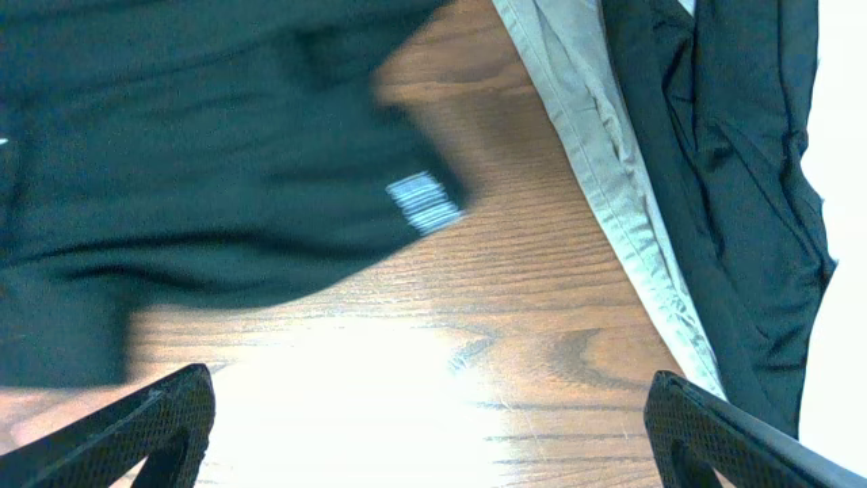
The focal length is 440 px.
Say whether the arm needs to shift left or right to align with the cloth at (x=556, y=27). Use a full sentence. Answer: Compared with the jaws, the cloth at (x=556, y=27) is off to the right.
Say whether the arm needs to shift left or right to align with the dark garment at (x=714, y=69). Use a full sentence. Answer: Compared with the jaws, the dark garment at (x=714, y=69) is off to the right.
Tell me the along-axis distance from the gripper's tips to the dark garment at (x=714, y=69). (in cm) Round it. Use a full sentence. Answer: The approach-axis offset between the TCP and the dark garment at (x=714, y=69) is 26 cm.
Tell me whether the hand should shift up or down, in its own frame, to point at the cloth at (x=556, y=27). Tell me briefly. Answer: Go up.
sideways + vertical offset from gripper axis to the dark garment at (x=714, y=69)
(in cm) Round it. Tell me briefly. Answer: Shift 20 cm right and 5 cm up.
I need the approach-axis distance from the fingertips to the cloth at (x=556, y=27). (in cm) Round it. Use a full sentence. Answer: The approach depth from the fingertips to the cloth at (x=556, y=27) is about 29 cm.
